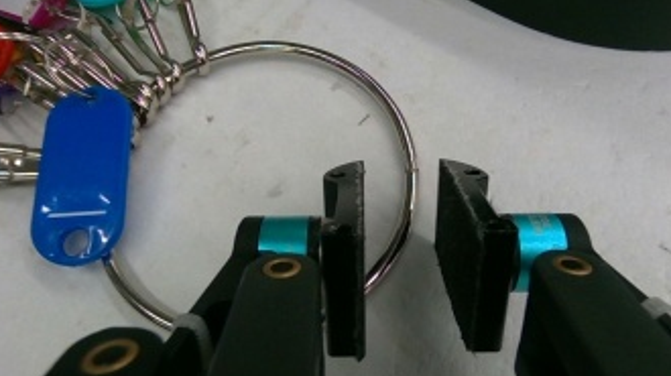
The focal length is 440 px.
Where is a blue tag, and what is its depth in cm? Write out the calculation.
Location: (80, 202)
Edge pixels: (39, 172), (126, 181)
Size in the image = sqrt((126 - 39)^2 + (181 - 172)^2) = 87 px
Real size: about 2.1 cm
Distance = focal length * real size / size in the image = 440 * 2.1 / 87 = 10.6 cm
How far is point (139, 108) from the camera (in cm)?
12.1
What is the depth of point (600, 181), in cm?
11.7
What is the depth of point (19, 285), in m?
0.108
